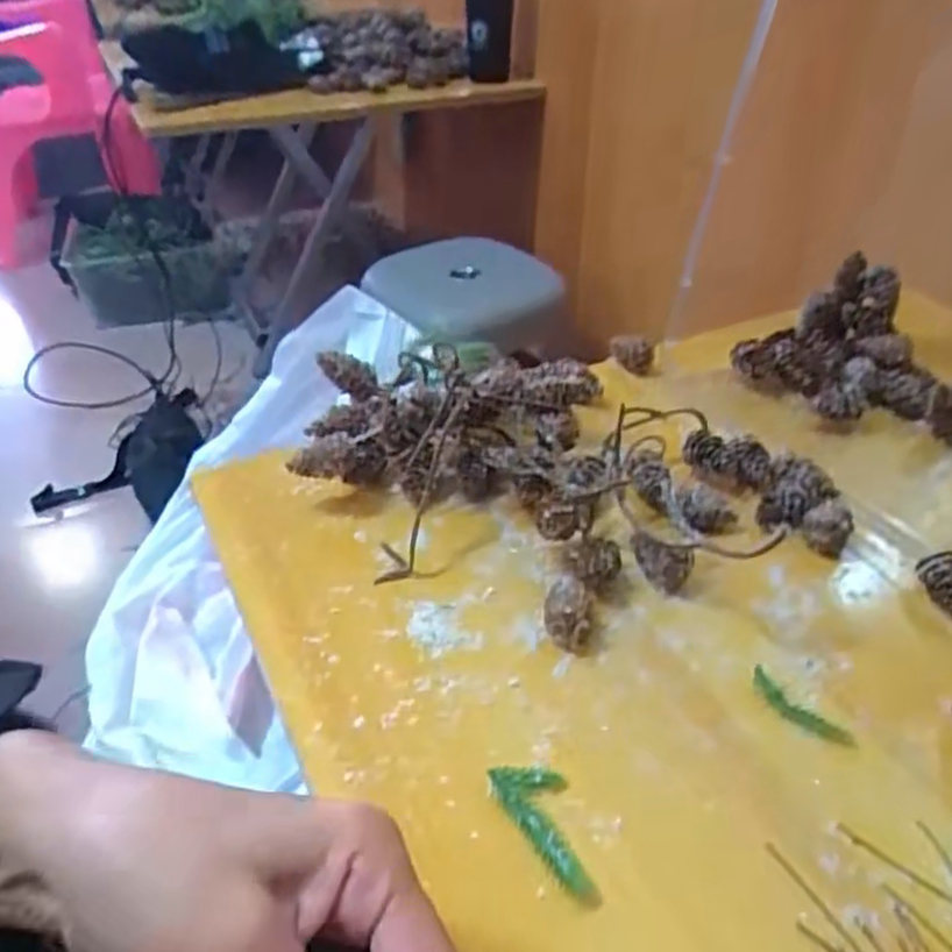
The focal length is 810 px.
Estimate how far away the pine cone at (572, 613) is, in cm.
38.0
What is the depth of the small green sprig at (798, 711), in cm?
34.8
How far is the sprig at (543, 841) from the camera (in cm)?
30.6
